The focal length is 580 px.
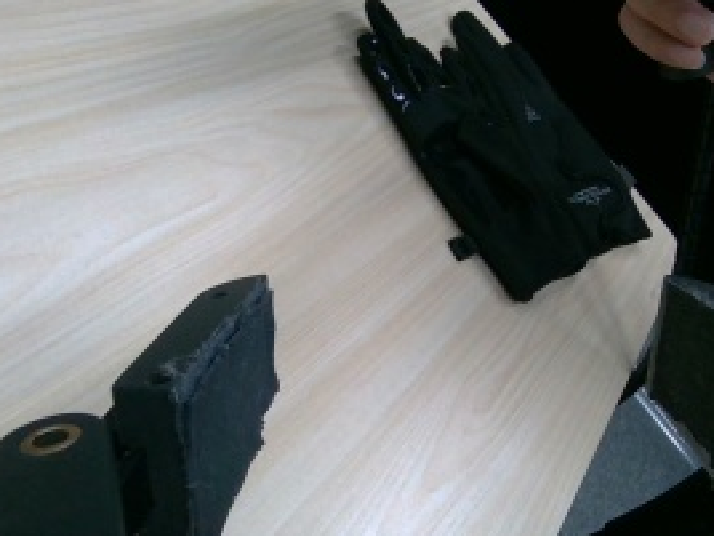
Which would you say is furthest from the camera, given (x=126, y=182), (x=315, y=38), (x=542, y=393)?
(x=315, y=38)

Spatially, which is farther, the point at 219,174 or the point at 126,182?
the point at 219,174

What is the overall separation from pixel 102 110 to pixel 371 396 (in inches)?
6.74

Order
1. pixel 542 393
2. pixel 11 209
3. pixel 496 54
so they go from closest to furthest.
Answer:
pixel 11 209 → pixel 542 393 → pixel 496 54

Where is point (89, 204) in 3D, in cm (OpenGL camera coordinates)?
(-10.5, 2.5, -23.9)

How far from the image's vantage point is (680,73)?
9.32 inches

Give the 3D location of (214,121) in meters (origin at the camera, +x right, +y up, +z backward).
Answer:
(-0.068, 0.071, -0.289)

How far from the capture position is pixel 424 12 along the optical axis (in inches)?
17.07

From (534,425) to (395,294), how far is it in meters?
0.10

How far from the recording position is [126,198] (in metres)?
0.25

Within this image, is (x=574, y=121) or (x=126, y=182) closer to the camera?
(x=126, y=182)

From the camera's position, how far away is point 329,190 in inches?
11.93

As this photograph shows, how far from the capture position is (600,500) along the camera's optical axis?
42.33 inches

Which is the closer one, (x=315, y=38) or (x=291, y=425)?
(x=291, y=425)

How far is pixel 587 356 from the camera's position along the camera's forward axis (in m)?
0.34

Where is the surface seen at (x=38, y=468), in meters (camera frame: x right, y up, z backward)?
(-0.029, -0.019, -0.056)

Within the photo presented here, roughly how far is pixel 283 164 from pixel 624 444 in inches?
45.12

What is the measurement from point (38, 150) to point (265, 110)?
110mm

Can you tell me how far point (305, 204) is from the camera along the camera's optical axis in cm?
29.2

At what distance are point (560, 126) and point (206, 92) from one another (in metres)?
0.27

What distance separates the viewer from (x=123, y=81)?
0.901 feet

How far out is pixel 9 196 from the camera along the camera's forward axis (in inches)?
8.88

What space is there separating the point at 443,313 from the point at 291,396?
9.9 centimetres
